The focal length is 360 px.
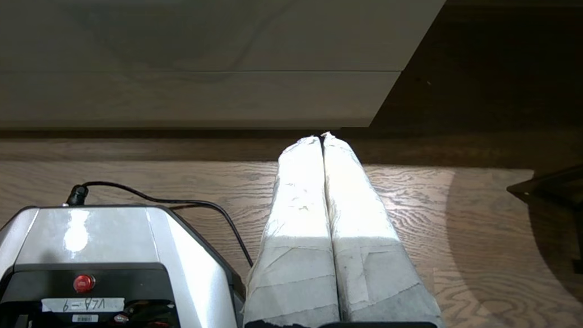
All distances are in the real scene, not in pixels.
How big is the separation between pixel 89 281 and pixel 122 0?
1.363 ft

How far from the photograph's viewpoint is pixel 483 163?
0.870 m

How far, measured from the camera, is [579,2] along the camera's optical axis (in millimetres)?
940

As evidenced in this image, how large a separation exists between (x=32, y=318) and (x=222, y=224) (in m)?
0.388

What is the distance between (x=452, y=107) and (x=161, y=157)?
2.379ft

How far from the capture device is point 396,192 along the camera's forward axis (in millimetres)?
853

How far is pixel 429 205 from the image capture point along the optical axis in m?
0.846

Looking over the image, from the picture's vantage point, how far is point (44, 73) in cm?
60.2

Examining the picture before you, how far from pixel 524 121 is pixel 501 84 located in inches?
4.26

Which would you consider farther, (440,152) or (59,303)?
(440,152)

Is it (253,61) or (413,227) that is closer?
(253,61)

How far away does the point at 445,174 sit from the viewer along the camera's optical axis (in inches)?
34.01

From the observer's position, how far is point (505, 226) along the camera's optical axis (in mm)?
840

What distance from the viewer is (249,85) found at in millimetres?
650

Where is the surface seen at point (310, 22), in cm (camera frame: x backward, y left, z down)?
(-47.0, -2.4, -18.2)

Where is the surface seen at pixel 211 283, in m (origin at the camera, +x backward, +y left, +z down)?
(-0.577, 0.129, 0.192)

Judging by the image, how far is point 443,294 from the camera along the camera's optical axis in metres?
0.801

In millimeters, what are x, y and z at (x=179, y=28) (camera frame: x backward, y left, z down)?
(-483, 149, -180)

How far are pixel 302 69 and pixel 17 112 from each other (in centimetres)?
62.5

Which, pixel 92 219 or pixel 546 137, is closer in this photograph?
pixel 92 219

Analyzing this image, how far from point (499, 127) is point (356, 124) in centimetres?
36.7
